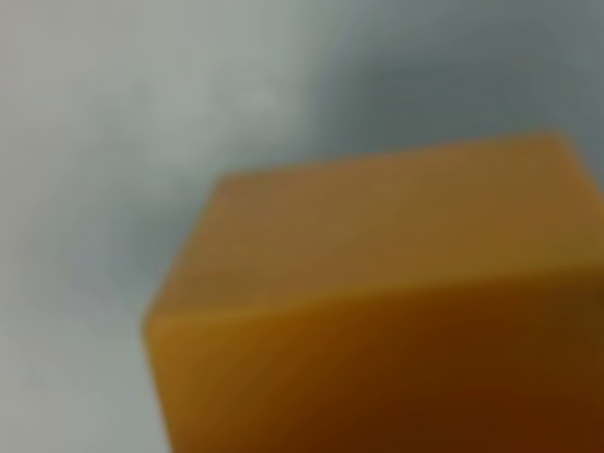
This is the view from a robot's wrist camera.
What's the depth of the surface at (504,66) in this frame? around 177 millimeters
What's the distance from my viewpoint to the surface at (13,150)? around 185 millimeters
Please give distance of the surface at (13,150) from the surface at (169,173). around 28 millimeters
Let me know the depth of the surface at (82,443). around 193 millimeters
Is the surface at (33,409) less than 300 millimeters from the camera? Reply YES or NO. YES
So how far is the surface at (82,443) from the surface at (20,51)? around 73 millimeters
